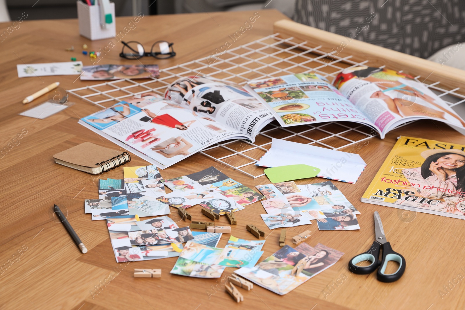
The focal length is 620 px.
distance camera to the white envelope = 110 cm.
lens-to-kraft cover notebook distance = 107 cm.
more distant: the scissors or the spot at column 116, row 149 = The spot at column 116, row 149.
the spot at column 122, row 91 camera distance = 133 cm.
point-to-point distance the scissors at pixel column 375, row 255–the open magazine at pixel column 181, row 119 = 47 cm.
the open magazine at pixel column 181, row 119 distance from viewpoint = 117 cm.
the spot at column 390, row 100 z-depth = 121 cm.
